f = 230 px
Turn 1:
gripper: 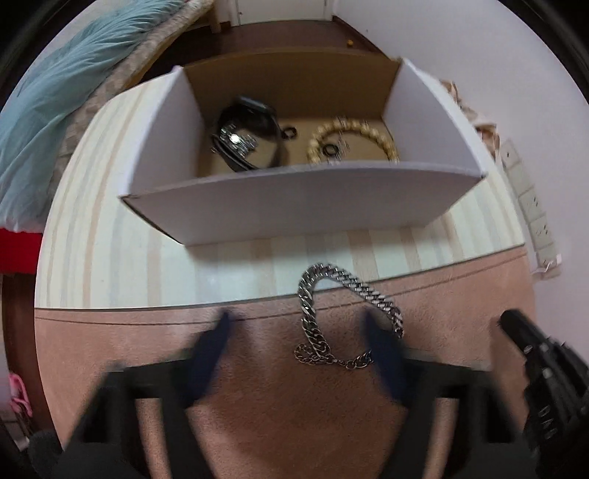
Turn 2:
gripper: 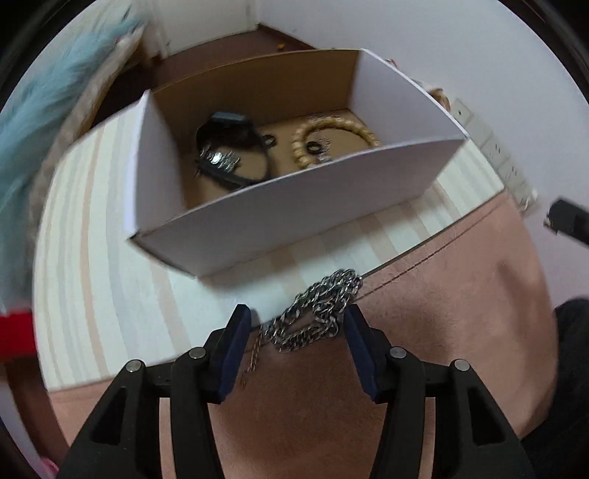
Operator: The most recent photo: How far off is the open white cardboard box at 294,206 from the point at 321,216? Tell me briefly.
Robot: Around 2.6 centimetres.
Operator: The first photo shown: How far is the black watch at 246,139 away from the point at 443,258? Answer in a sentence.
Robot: My estimate is 17.4 centimetres.
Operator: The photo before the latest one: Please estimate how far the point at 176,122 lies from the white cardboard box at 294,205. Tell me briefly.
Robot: About 10.4 centimetres.
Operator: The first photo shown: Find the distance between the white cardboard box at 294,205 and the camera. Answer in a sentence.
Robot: The white cardboard box at 294,205 sits about 10.2 centimetres away.
